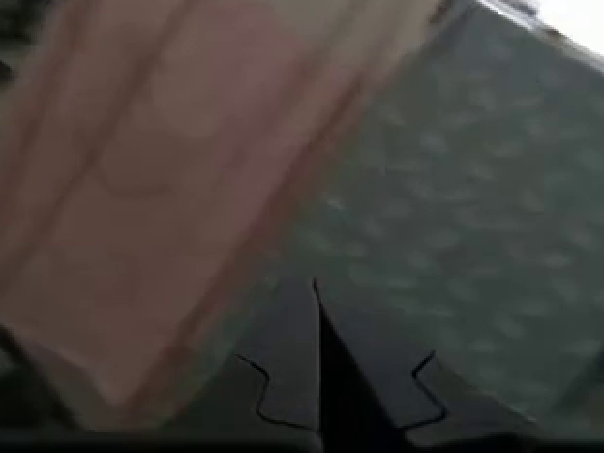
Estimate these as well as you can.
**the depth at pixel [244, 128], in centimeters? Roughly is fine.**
Somewhere near 182cm.

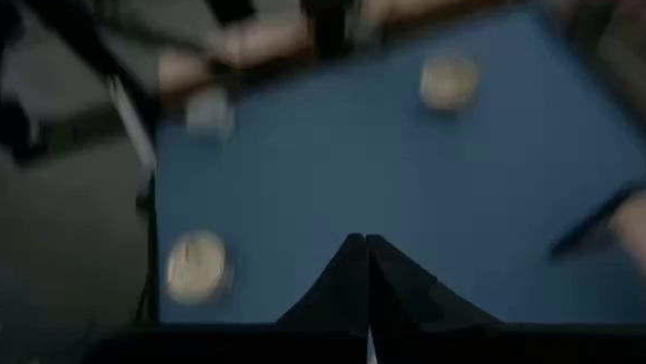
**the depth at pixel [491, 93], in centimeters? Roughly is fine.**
Somewhere near 57cm.

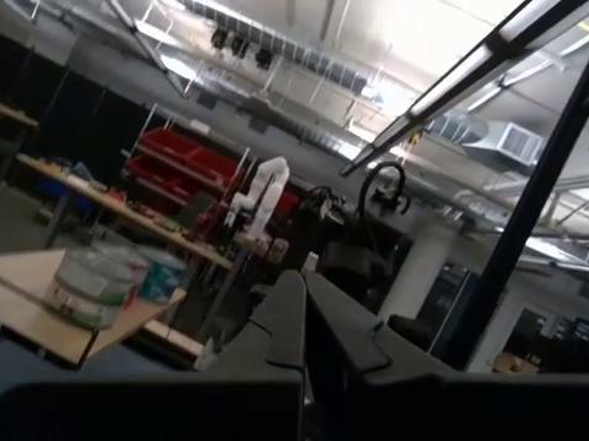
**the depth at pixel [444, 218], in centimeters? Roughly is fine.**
Somewhere near 482cm.

